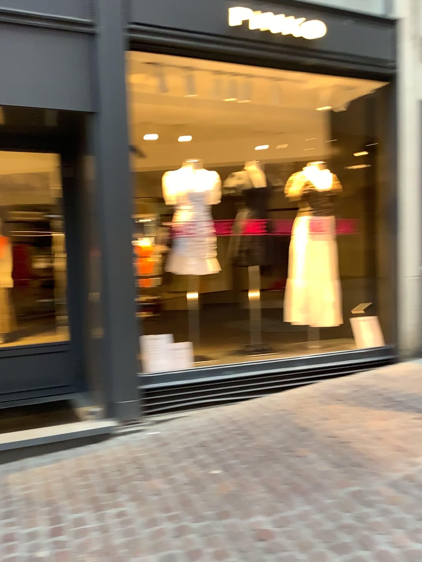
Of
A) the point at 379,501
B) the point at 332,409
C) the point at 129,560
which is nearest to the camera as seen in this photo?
the point at 129,560

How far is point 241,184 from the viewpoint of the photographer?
4670 mm

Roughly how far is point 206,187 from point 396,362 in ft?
7.73

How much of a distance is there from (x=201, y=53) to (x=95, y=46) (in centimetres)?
83

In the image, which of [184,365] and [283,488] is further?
[184,365]

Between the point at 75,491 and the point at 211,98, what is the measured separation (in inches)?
133

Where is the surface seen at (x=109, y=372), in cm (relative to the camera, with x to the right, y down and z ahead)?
(-74, 67, 382)

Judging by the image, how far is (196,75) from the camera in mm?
4373

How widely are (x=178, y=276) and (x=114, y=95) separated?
149 cm

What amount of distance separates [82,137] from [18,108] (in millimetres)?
574

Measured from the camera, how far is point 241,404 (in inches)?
163

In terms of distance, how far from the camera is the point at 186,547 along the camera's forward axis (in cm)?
229

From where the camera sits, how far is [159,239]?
14.3 feet

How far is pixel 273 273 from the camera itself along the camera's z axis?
4.85 m

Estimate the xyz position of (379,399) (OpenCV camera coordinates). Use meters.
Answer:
(1.25, 0.88, 3.87)

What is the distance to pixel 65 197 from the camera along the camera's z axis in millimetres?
4819

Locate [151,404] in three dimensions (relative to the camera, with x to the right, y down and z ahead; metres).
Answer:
(-0.46, 0.96, 4.07)

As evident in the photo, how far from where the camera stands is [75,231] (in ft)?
15.4

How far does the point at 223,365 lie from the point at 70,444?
4.44 feet

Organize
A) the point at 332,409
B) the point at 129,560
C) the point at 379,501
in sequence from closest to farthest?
the point at 129,560, the point at 379,501, the point at 332,409

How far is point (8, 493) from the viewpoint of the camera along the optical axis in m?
3.00

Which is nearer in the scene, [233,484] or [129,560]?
[129,560]

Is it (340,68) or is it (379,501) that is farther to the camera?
(340,68)
